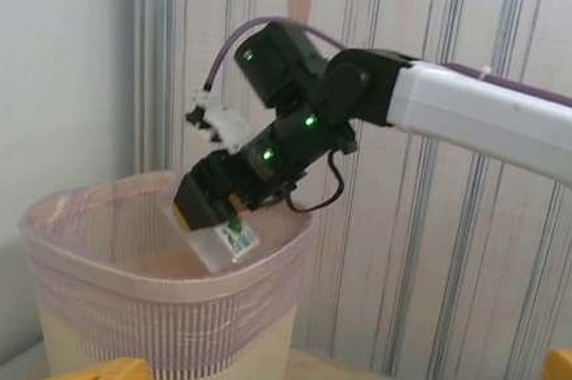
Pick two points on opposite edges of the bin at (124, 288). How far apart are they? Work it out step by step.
Actual size ≈ 24.9 cm
Opposite edges: (40, 316), (284, 363)
Apparent size = sqrt((284 - 40)^2 + (363 - 316)^2) = 248 px
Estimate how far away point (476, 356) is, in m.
0.792
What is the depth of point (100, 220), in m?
0.568
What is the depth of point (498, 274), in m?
0.747
